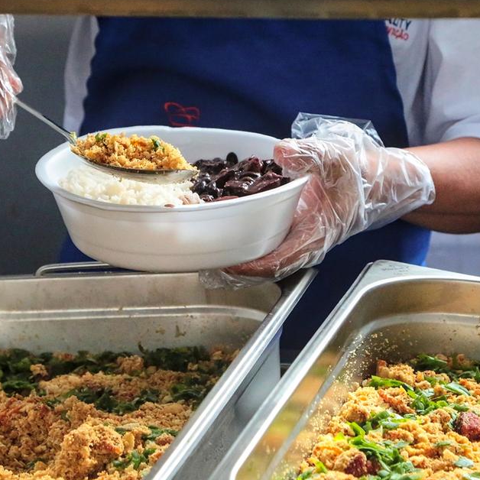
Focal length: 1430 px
Input: What's the depth to the plastic glove at <334, 195> (cm)?
Output: ~117.3 cm.
